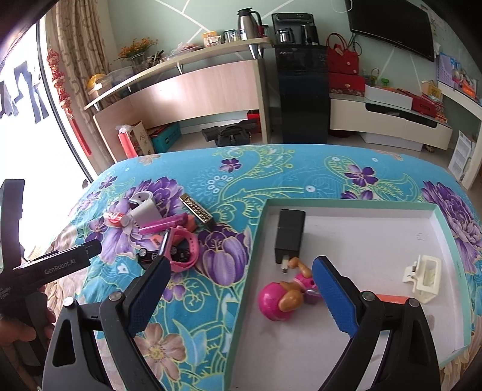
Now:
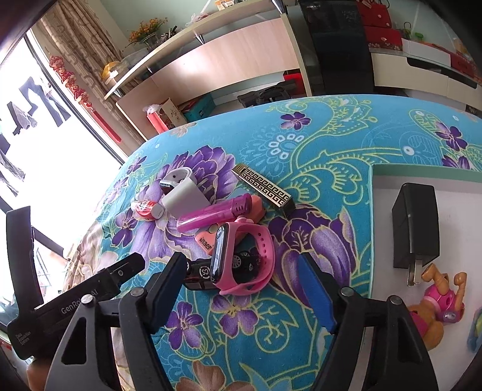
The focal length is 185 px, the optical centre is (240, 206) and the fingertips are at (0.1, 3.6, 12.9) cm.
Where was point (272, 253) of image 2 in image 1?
[197, 250]
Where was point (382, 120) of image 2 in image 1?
[297, 166]
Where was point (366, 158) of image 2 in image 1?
[272, 194]
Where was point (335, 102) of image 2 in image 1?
[265, 151]
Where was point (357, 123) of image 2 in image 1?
[275, 169]
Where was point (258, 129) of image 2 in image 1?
[203, 169]
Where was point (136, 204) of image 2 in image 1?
[108, 214]
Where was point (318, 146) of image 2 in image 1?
[241, 185]
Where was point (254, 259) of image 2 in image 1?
[185, 251]
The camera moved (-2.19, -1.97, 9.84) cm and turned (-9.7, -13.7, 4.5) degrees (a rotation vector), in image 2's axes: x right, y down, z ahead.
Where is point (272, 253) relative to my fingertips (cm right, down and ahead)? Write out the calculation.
In image 1: (197, 250)
Lens distortion: small
With the camera's turn undone = (197, 250) rotated by (9.7, 13.7, -4.5) degrees = (245, 218)
Disparity in y = 218 - 253 = -35 px
Pixels from centre = 218 - 206 = 12 px
Depth = (focal length * move down - pixels from centre * move ahead) / disparity = (185 * (-1.97) - 12 * 9.84) / (-35) = (-364.45 - 118.08) / (-35) = -482.53 / (-35) = 13.8 cm
Right of the camera = (x - centre x) * depth / focal length = (272 - 240) * 13.8 / 185 = 2.4 cm
Down from the camera = (y - centre y) * depth / focal length = (253 - 206) * 13.8 / 185 = 3.5 cm
Offset = (right, down, depth) - fingertips = (2.4, 3.5, 13.8) - (0.1, 3.6, 12.9) = (2.3, -0.1, 0.9) cm
Between the fingers? maybe
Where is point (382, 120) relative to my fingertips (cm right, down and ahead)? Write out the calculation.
In image 1: (297, 166)
Lens distortion: too large to triangulate
Depth: about 16.9 cm
Right of the camera: about 18.7 cm
Down from the camera: about -11.4 cm
Offset = (right, down, depth) - fingertips = (18.7, -11.4, 16.9) - (0.1, 3.6, 12.9) = (18.6, -15.0, 4.0) cm
Between the fingers? no
